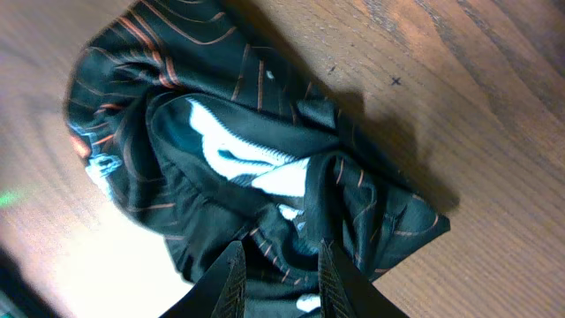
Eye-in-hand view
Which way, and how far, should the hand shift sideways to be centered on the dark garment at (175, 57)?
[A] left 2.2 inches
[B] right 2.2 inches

A

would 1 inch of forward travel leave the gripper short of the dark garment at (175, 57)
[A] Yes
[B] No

A

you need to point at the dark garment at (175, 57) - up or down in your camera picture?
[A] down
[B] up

B

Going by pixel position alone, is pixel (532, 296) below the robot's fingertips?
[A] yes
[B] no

A

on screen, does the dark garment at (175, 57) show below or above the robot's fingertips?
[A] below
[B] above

B

